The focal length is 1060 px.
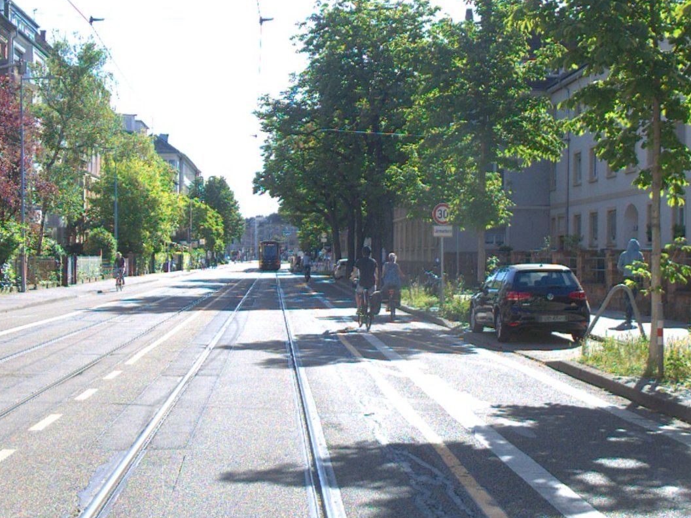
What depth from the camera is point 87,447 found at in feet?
26.6

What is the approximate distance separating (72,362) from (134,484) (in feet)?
26.2

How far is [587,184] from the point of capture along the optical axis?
172 ft

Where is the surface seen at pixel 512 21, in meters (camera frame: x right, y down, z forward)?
(2.41, -3.27, 15.35)

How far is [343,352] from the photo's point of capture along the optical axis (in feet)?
54.1

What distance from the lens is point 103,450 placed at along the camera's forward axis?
8078 mm

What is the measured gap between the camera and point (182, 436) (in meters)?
8.89

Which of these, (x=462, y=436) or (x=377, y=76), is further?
(x=377, y=76)

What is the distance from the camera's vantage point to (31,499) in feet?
21.0

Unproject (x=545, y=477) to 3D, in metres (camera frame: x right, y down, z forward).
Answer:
(1.36, 1.43, 7.30)

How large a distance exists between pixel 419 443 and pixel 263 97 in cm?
4297

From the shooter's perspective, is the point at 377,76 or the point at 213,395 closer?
the point at 213,395

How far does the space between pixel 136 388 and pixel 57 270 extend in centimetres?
4143

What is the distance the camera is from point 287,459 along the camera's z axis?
7.83 metres

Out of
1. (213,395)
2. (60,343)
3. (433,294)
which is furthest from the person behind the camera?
(433,294)

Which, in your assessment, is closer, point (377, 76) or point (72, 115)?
point (377, 76)

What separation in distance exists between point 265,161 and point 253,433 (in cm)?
6165

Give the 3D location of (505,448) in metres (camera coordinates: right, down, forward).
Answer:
(1.27, 1.44, 8.48)

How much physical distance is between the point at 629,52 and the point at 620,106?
5.94 feet

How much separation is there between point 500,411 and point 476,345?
843cm

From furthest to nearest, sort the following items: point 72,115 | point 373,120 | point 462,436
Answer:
point 72,115 > point 373,120 > point 462,436

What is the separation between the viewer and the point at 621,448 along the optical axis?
27.9 ft

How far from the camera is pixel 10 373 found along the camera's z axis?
13241 millimetres
